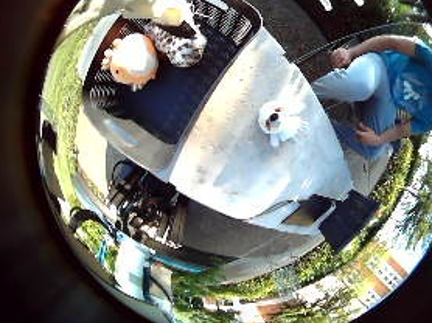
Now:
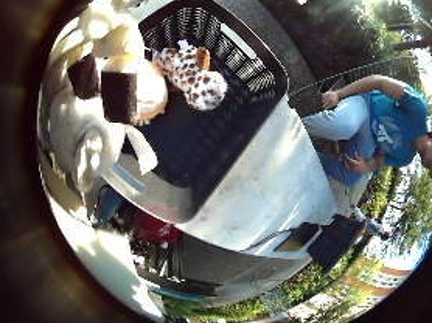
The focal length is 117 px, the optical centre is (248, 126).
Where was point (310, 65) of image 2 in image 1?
[321, 28]
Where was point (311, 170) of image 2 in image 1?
[320, 135]
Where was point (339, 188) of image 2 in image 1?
[357, 161]
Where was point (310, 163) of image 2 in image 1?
[318, 127]
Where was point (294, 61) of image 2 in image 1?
[303, 25]
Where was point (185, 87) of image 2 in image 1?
[166, 48]
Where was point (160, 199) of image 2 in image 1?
[148, 151]
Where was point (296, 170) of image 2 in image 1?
[300, 132]
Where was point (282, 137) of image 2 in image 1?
[279, 93]
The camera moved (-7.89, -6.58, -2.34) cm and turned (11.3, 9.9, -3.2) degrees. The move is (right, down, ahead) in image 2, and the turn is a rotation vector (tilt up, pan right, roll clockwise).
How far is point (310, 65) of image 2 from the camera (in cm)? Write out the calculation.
In image 1: (321, 28)
Lens distortion: too large to triangulate
Estimated depth ≈ 112.1 cm
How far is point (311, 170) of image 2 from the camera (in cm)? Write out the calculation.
In image 1: (320, 135)
Lens distortion: too large to triangulate
Estimated depth ≈ 48.7 cm
